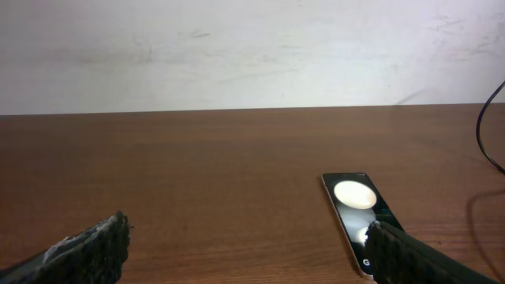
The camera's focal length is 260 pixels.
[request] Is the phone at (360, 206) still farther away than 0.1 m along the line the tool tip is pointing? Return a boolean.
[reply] True
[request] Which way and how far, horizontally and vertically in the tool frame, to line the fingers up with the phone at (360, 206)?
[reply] 0.140 m right, 0.148 m down
